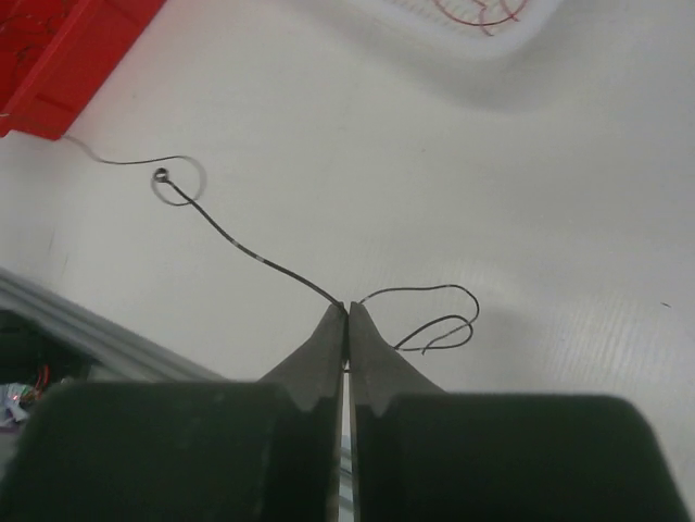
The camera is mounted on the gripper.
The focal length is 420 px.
the point at column 569, row 369 observed depth (centimeters): 30.9
farther from camera (the point at column 610, row 86 vs the point at column 171, row 370): point at column 171, row 370
the point at column 188, row 27 distance from lens (centimeters): 50.5
deeper object, the point at column 470, row 220 vs the point at column 317, row 342: point at column 470, row 220
the point at column 470, row 220 ↔ the point at column 610, row 86 distance (centimeters): 14.2
